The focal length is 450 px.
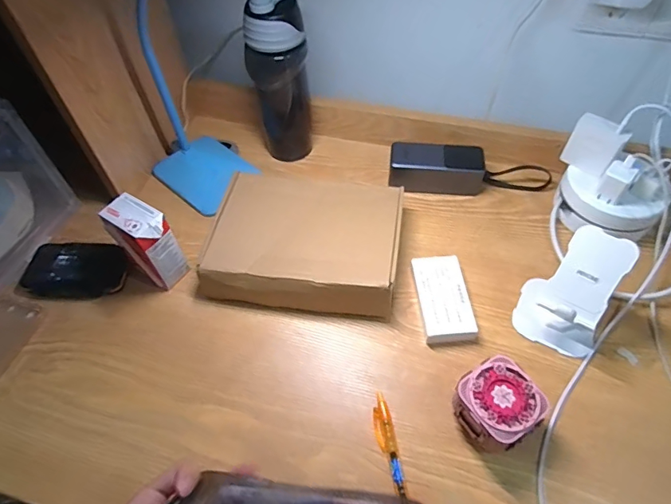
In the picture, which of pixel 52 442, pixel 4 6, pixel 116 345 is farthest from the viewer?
pixel 116 345

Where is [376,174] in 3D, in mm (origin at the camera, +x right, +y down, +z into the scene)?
(61, -115, 659)

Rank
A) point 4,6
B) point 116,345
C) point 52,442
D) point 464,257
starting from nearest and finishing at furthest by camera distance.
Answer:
point 4,6 → point 52,442 → point 116,345 → point 464,257

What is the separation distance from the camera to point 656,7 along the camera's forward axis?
0.538 metres

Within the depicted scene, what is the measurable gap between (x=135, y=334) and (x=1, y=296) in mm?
184

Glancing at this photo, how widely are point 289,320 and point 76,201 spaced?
34.7cm

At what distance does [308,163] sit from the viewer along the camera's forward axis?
2.274 feet

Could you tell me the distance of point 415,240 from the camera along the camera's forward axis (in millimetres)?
585

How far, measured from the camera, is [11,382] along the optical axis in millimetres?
479

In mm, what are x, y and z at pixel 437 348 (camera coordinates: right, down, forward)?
(113, 108, 497)

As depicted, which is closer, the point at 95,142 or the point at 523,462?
the point at 523,462

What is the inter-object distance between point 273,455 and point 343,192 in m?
0.330

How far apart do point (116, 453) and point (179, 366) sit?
0.102m

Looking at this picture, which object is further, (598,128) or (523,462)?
(598,128)

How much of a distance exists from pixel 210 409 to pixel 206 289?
139 mm

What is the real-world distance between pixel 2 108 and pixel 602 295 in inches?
26.05

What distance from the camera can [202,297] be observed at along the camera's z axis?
54.8 centimetres

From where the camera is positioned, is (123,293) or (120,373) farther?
(123,293)

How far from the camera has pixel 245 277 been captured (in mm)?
514

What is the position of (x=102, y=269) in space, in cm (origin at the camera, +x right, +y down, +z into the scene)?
(-29.2, 2.1, 55.7)

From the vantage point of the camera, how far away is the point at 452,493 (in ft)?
1.360

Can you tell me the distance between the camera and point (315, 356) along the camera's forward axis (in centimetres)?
49.6

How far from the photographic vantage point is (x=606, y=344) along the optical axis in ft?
1.628
